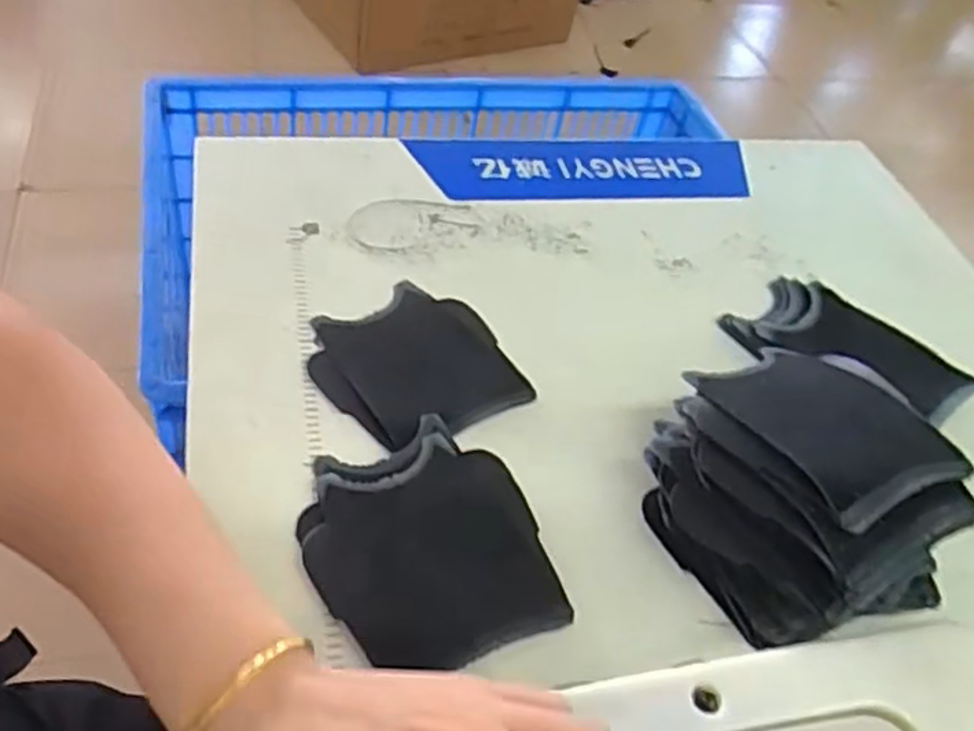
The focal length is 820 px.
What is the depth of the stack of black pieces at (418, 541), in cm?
38.6
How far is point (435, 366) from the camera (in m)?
0.459
